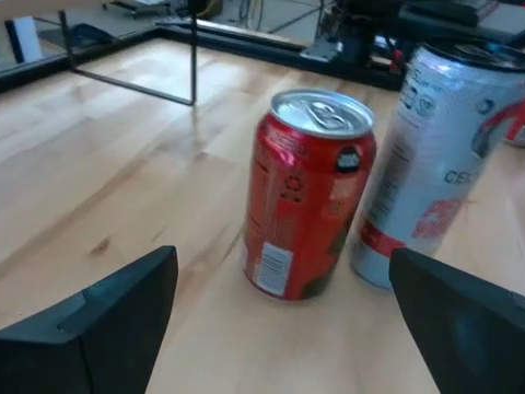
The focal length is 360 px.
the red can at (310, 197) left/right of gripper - right
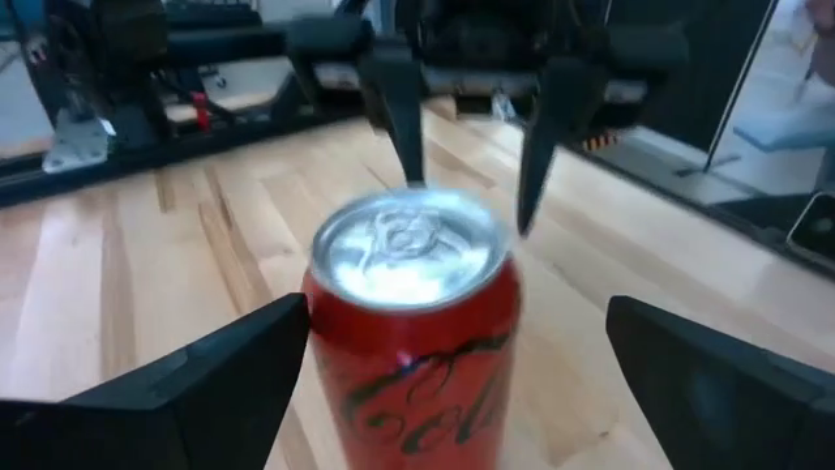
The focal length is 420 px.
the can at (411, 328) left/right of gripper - left
